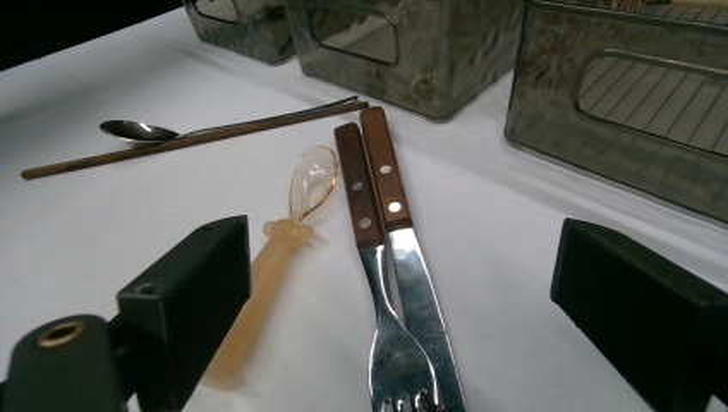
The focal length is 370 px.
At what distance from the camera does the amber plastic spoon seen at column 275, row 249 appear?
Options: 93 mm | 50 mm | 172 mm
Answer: 172 mm
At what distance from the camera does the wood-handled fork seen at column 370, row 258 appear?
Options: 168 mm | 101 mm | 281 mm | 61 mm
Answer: 168 mm
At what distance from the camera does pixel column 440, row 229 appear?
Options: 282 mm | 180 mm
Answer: 180 mm
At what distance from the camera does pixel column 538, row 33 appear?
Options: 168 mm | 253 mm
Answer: 168 mm
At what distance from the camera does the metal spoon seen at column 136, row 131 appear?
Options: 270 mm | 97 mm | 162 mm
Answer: 270 mm
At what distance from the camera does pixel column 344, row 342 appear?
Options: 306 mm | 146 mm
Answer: 146 mm
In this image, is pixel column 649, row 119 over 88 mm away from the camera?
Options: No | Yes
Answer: Yes
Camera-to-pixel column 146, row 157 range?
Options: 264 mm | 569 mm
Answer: 264 mm
